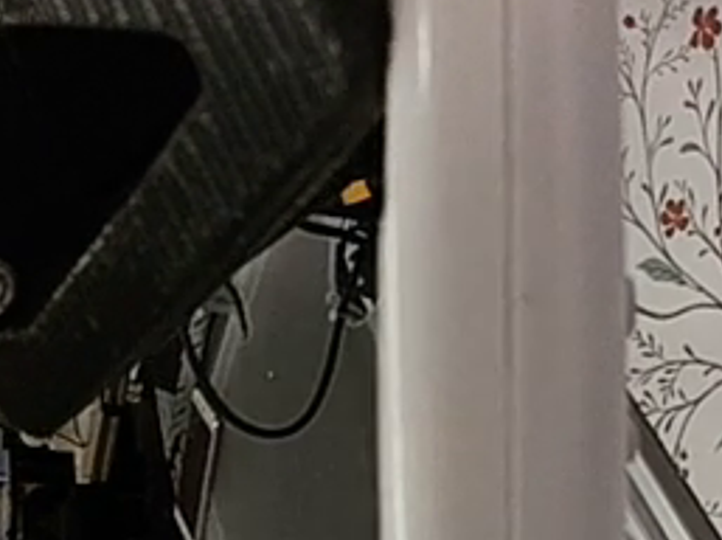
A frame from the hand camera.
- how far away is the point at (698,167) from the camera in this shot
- 35.2 centimetres.
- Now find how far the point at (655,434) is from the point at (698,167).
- 10.5 centimetres.
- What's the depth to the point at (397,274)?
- 6.1 centimetres.
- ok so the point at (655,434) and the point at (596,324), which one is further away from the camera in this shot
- The point at (655,434).
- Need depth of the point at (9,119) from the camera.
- 10.1 centimetres.
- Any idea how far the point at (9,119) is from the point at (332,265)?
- 57.0 centimetres.
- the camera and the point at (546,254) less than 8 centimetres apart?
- Yes.
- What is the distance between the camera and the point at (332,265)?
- 67.1 centimetres.
